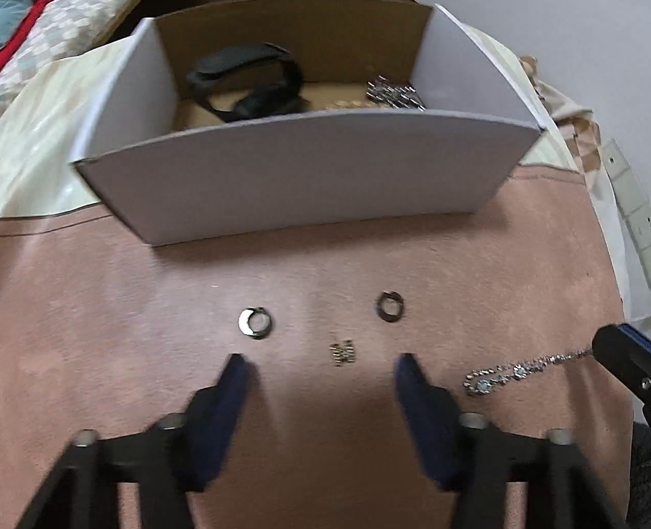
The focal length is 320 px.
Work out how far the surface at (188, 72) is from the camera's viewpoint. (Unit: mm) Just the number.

161

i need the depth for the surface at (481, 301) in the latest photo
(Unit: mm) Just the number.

141

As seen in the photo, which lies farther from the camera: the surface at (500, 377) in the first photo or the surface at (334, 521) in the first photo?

surface at (500, 377) in the first photo

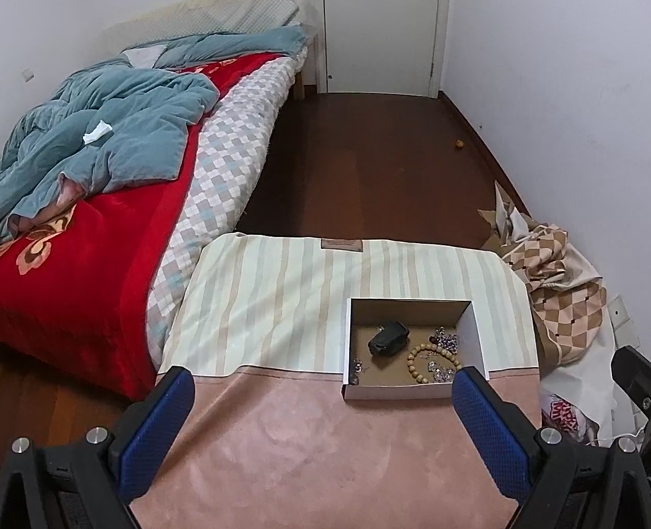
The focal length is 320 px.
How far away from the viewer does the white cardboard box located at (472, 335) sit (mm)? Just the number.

387

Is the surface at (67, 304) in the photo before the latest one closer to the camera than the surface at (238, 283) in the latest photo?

yes

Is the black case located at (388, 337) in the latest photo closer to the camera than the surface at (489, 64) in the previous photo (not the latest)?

no

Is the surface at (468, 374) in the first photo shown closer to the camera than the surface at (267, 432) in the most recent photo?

yes

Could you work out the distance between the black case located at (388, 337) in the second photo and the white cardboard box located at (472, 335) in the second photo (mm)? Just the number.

119

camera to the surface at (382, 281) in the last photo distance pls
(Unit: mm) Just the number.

506

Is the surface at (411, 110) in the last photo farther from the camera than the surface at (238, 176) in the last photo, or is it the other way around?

surface at (411, 110) in the last photo

